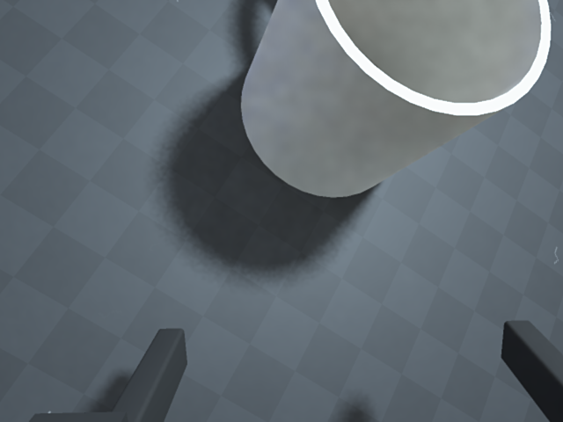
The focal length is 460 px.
the mug at [362, 112] depth value (centimeters) ... 11.6
est. distance the mug at [362, 112] to the spot at pixel [68, 383] (centimeters) ... 11.8
closer: the spot at pixel [384, 329] or the spot at pixel [68, 383] ... spot at pixel [68, 383]
depth at the spot at pixel [25, 7] (centimeters) ... 16.5
line length the spot at pixel [133, 294] to the spot at pixel [384, 329] (centimeters) ... 9.2
viewer distance to the spot at pixel [422, 89] (centimeters) ... 17.8
